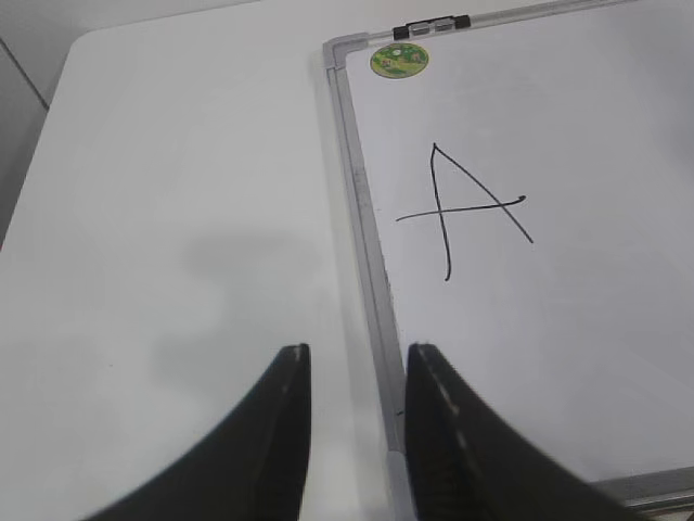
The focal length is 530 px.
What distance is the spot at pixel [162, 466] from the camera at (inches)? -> 13.5 in
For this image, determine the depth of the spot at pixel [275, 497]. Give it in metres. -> 0.075 m
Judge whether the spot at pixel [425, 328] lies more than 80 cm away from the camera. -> no
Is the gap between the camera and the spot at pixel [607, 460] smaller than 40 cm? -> yes
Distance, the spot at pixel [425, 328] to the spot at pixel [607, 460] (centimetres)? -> 13.4 cm
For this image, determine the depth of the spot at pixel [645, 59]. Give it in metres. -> 0.538 m
